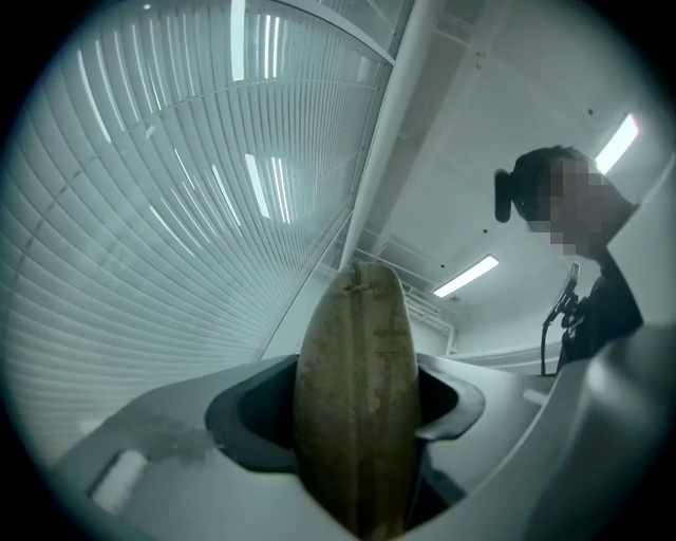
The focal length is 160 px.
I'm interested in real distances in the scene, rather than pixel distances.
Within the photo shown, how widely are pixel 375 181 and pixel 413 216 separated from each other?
0.914 m

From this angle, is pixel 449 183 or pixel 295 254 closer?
pixel 295 254

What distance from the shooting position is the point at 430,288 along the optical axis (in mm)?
3313

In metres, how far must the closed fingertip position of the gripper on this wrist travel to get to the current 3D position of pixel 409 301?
3.449

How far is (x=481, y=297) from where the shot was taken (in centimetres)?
272.4

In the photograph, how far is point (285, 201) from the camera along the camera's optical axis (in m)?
0.484

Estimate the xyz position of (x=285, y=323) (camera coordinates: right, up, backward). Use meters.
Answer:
(-0.391, -0.359, -1.058)

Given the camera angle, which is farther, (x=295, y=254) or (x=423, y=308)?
(x=423, y=308)

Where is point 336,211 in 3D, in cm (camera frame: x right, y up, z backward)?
(-3.5, 42.2, -106.1)

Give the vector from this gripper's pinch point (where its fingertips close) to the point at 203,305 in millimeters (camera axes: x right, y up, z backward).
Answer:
(-357, -31, -216)

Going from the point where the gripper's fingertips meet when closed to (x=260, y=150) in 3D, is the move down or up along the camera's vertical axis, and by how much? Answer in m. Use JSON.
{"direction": "up", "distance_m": 0.331}

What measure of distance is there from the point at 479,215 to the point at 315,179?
7.953 ft

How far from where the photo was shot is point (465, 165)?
142.7cm

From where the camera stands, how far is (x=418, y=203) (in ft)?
6.985

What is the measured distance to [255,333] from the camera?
657 mm

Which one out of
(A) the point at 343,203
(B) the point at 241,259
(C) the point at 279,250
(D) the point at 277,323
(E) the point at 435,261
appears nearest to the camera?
(B) the point at 241,259

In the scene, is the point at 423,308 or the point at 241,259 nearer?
the point at 241,259

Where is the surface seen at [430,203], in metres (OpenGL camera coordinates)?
(1.291, 1.010, -2.041)

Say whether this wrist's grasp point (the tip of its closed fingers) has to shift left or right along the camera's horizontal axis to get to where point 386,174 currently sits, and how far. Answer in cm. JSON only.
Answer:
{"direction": "right", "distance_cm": 65.5}

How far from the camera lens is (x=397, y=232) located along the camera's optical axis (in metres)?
2.728

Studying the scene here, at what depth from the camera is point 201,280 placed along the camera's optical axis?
11.68 inches

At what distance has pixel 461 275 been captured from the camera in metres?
2.033

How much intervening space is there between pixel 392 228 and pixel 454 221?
1.036 m

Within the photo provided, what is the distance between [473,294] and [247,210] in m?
3.902

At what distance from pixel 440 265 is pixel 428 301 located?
87.4 cm

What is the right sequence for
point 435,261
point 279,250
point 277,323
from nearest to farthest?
1. point 279,250
2. point 277,323
3. point 435,261

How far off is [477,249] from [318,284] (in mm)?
2616
